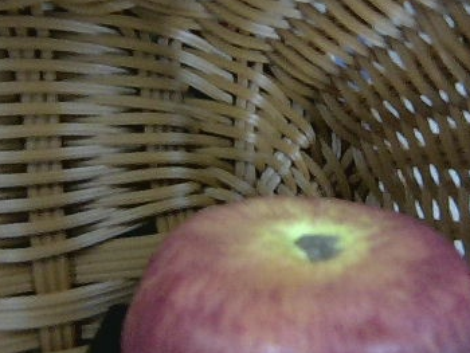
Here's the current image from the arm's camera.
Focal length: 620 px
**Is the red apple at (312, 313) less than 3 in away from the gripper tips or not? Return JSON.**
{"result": true}

